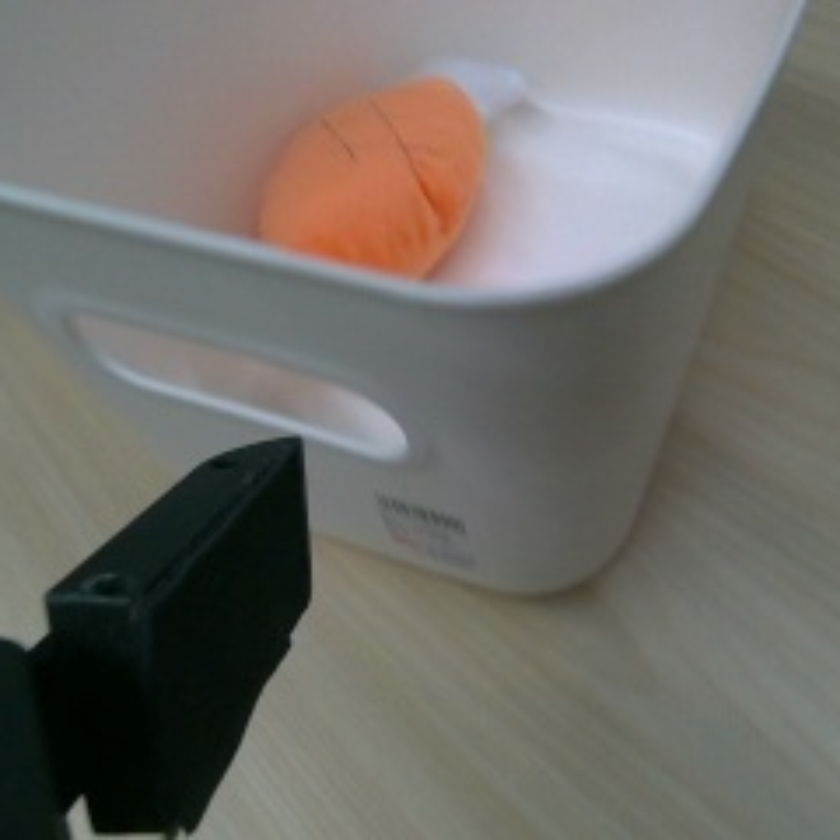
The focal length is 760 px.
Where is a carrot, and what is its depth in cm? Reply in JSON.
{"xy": [379, 173], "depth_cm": 27.2}
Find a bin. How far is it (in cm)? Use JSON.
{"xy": [530, 456], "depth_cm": 15.8}
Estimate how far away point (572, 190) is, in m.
0.34
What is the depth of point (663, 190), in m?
0.34
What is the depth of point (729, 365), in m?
0.29
